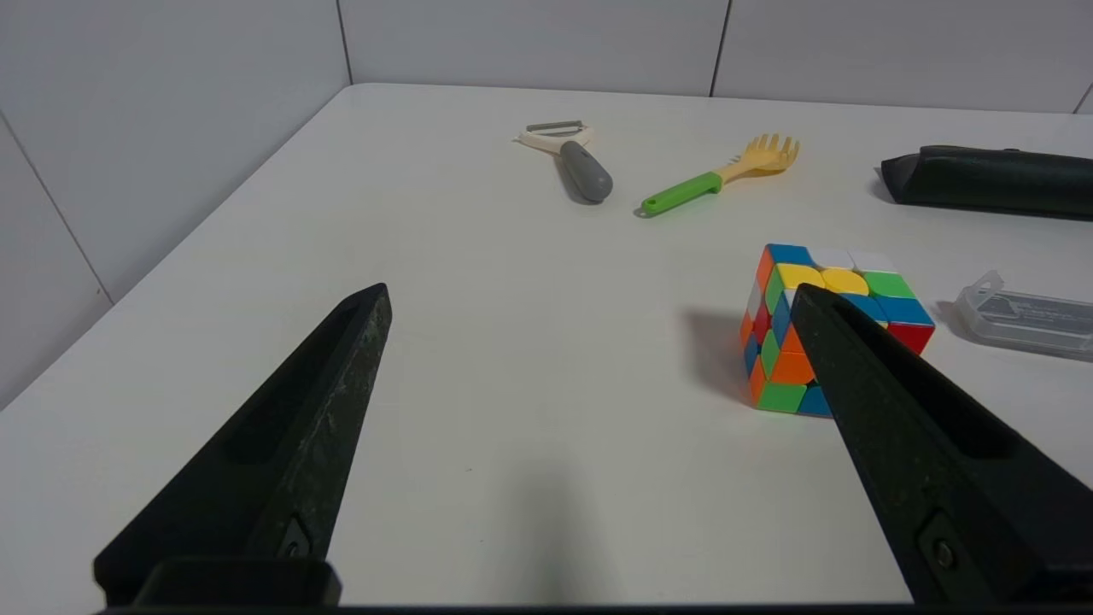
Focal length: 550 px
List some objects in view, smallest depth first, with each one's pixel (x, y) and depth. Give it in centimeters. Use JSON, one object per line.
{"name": "rubik's cube", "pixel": [781, 377], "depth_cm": 25.7}
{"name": "clear plastic case", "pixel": [993, 315], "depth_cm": 30.5}
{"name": "black pouch", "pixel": [1013, 181], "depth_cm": 39.4}
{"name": "grey vegetable peeler", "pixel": [566, 139], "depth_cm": 48.6}

